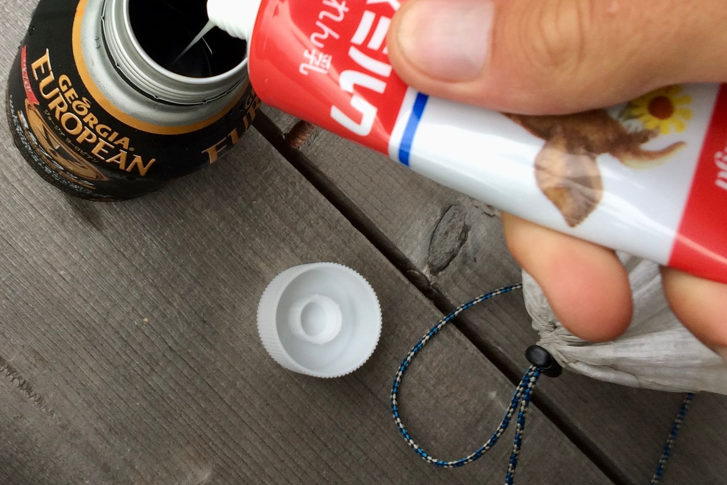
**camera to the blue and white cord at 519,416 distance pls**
Around 31.7 cm

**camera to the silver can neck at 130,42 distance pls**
Around 23.4 cm

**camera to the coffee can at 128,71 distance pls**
Around 23.9 cm

